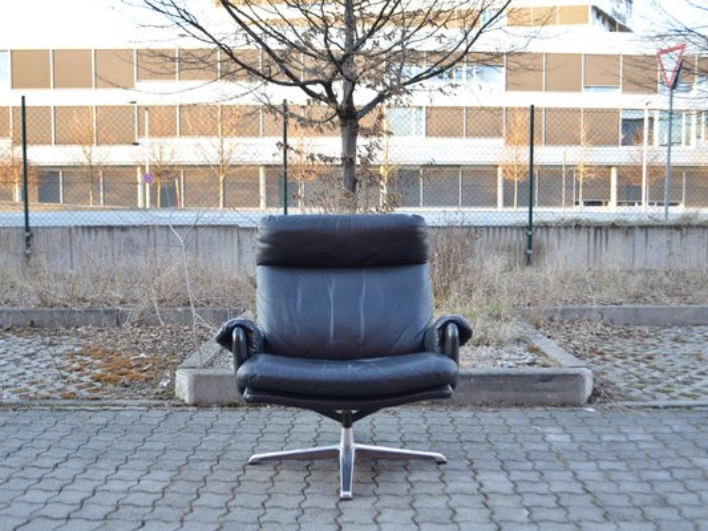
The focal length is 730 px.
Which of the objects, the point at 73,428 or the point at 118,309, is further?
the point at 118,309

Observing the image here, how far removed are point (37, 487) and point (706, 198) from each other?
77.1 feet

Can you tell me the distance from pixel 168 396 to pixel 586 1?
43.0 metres

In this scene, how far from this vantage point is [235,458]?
419 cm

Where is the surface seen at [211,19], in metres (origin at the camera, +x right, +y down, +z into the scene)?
(-1.37, -2.37, 7.01)

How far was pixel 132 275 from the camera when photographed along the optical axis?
8934 millimetres

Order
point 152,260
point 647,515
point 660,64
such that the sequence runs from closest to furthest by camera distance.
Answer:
point 647,515
point 152,260
point 660,64

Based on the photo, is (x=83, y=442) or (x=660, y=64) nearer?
(x=83, y=442)

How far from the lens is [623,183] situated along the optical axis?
1350 inches

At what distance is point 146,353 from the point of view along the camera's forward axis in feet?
21.4

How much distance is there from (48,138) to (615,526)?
40.4 meters

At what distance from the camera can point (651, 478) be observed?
12.7 ft

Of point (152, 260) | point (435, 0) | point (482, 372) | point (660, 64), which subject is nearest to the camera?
point (482, 372)

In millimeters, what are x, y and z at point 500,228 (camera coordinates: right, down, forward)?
(2106, -527, 10537)

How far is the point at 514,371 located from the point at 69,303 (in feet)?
16.6

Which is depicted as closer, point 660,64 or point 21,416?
point 21,416

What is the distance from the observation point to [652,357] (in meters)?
6.59

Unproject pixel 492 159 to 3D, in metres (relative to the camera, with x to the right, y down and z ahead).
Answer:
(3.75, -2.87, 19.84)

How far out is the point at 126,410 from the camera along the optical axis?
509cm

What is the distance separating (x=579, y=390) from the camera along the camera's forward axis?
524 cm

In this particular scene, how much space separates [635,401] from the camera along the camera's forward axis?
208 inches

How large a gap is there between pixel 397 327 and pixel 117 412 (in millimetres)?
2106

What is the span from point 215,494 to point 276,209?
831cm
